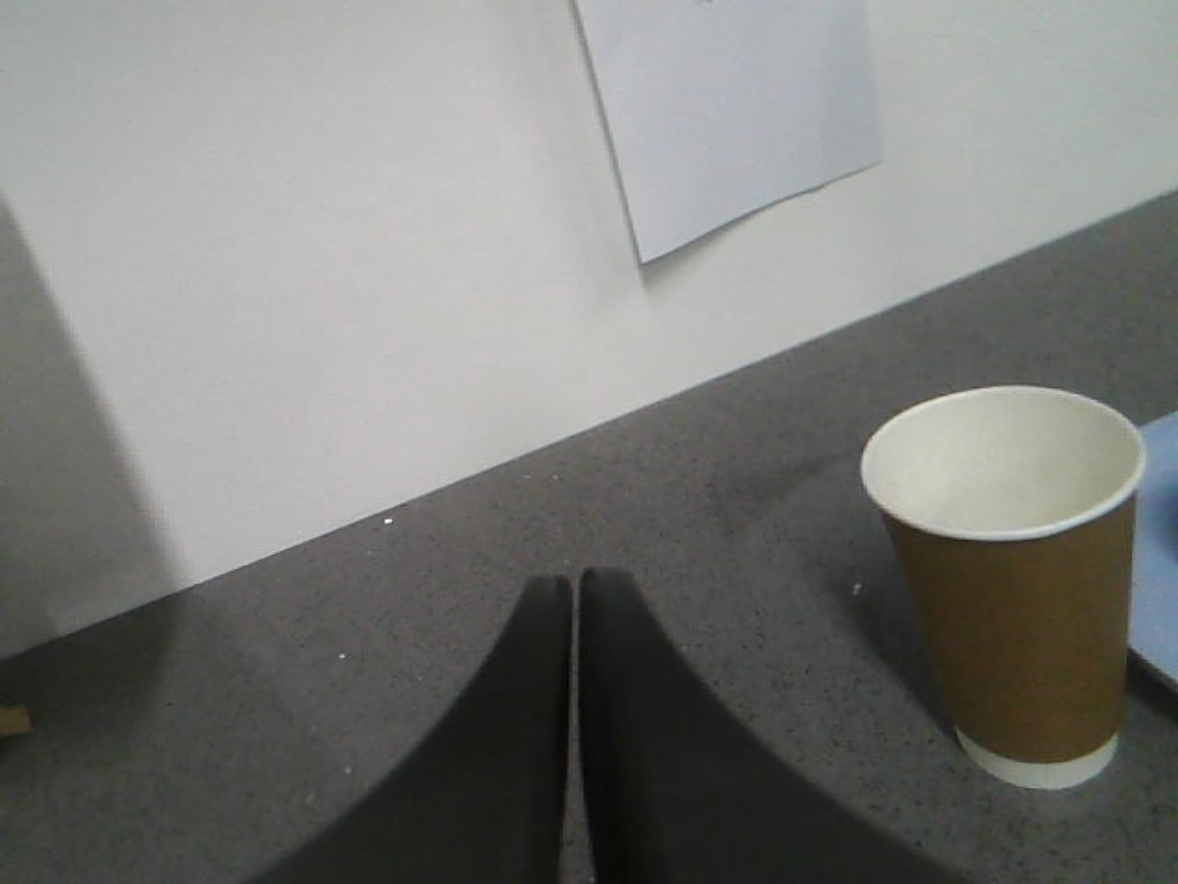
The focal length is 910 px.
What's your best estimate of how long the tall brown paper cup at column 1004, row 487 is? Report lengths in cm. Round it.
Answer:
14 cm
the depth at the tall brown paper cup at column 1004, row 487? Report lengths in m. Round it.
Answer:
0.35 m
